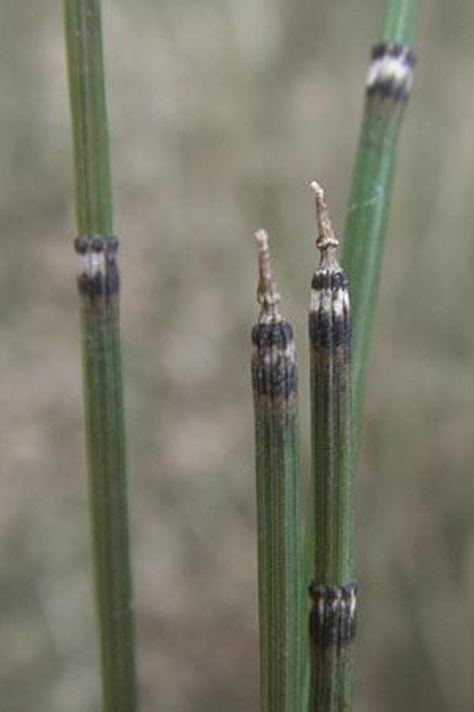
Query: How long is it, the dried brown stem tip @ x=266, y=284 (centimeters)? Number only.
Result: 1.2
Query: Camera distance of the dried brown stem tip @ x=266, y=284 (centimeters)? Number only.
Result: 20.0
